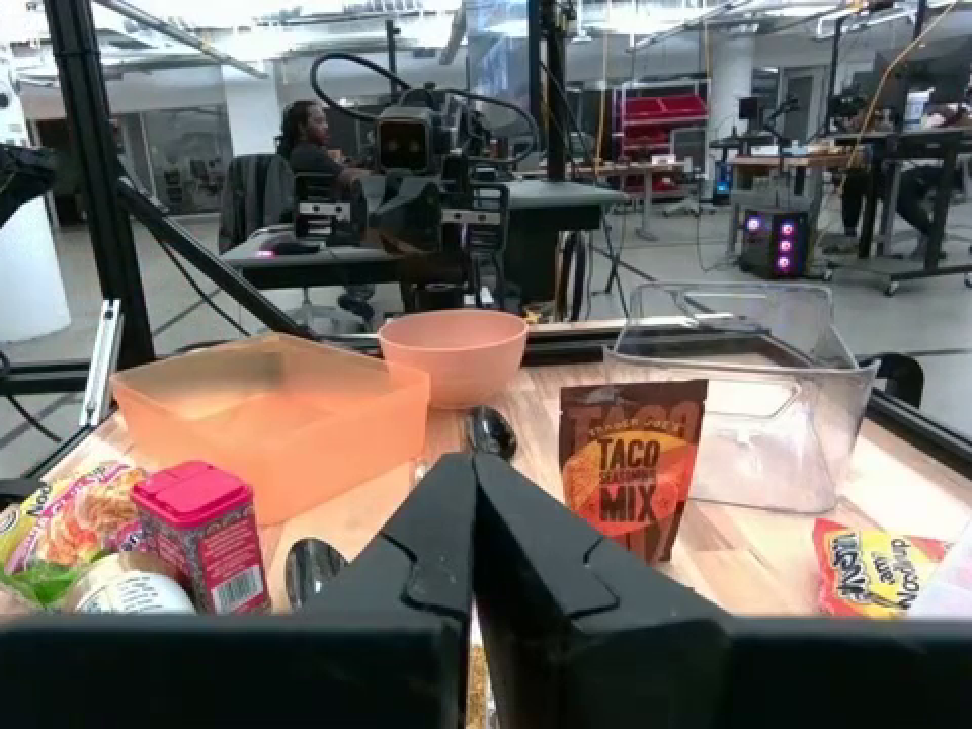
For the gripper to line up with the red-and-yellow packet located at column 875, row 563, what vertical move in the gripper's own frame is needed? Measure in mm. Answer: down: 148 mm
how much to nudge the hand left or right for the red-and-yellow packet located at column 875, row 563
Measure in mm. Answer: right: 220 mm
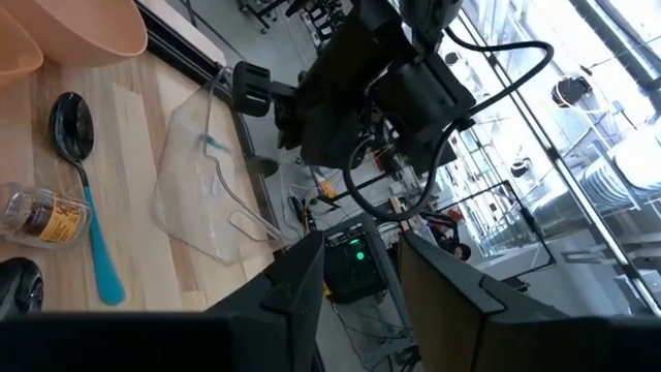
For the gripper to line up with the bowl located at column 88, row 24, what vertical move in the gripper's own frame is needed? Measure in mm. Answer: up: 97 mm
how much to nudge the hand left or right for the small jar
Measure in mm. Answer: left: 216 mm
